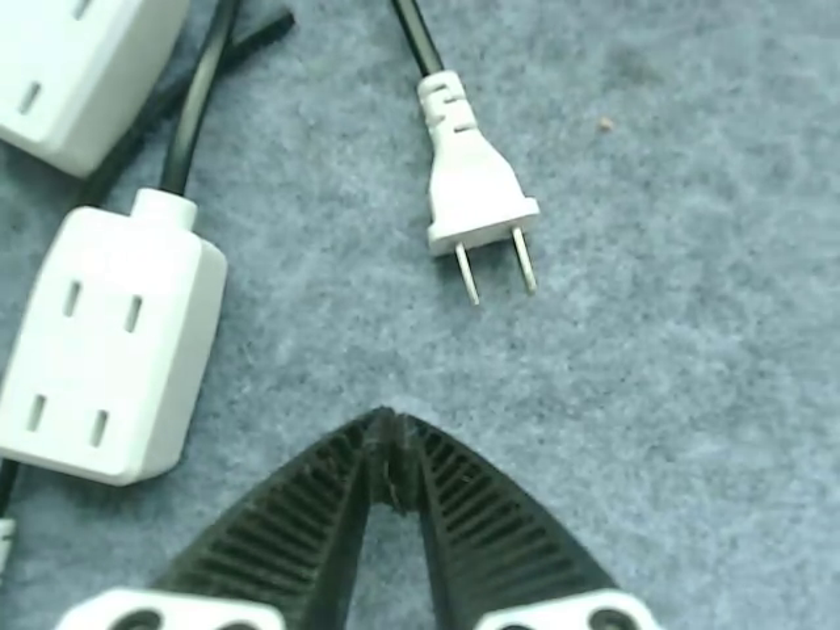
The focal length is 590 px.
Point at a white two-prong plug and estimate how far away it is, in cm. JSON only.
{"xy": [482, 206], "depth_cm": 12.2}
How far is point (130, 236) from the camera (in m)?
0.11
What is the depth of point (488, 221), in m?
0.12
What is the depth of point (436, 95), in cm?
12.9
